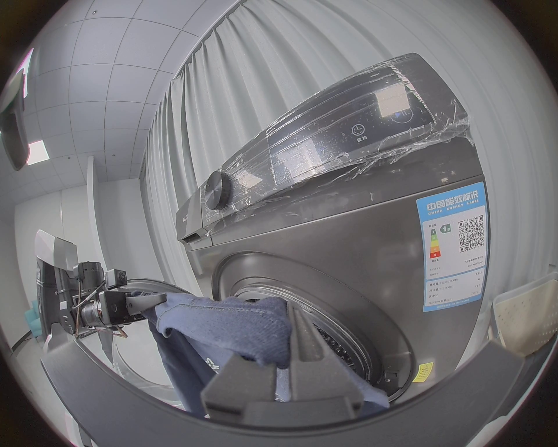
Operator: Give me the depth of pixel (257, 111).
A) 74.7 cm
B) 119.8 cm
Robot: A
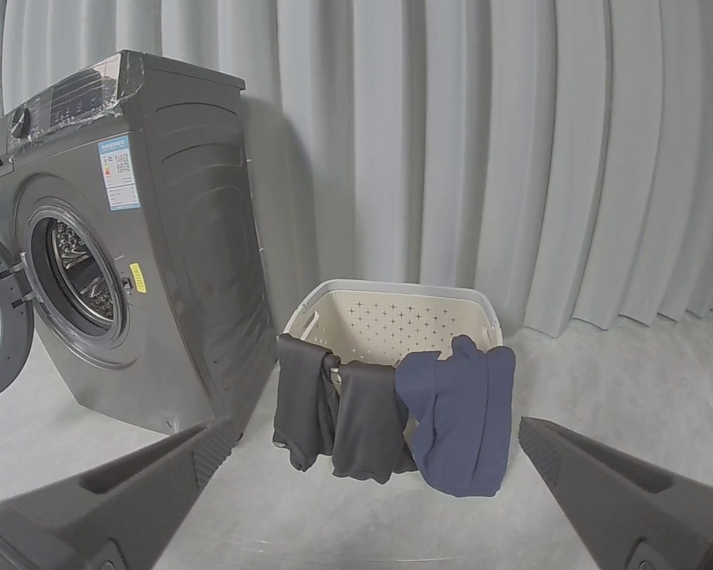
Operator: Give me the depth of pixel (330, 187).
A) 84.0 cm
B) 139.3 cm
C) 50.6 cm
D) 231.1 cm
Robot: A
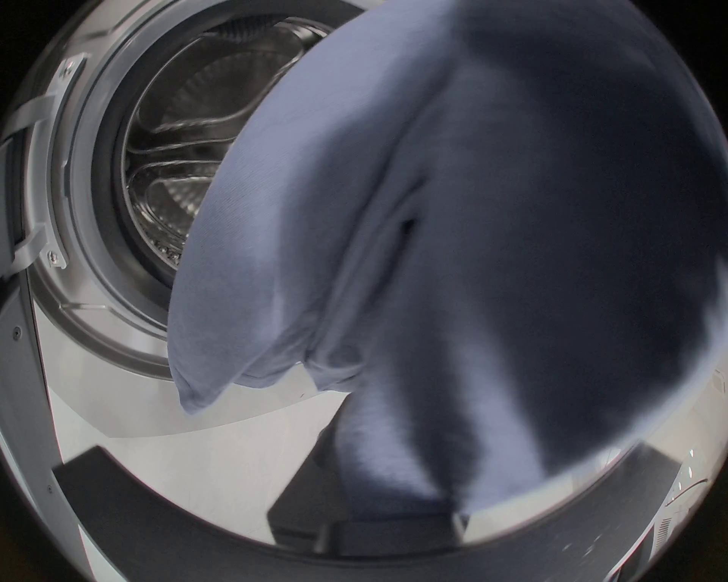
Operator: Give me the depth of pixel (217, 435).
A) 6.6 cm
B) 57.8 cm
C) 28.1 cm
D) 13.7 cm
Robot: C
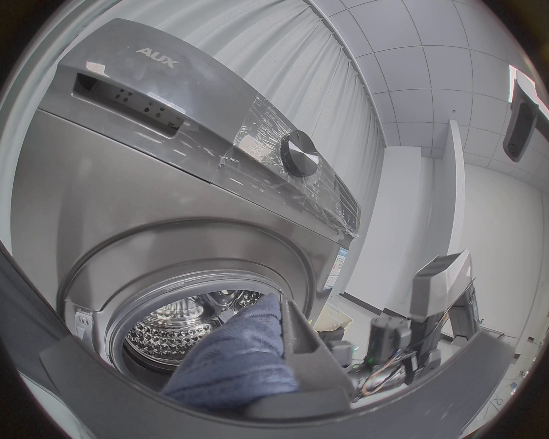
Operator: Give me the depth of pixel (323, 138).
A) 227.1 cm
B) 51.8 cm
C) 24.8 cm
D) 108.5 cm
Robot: D
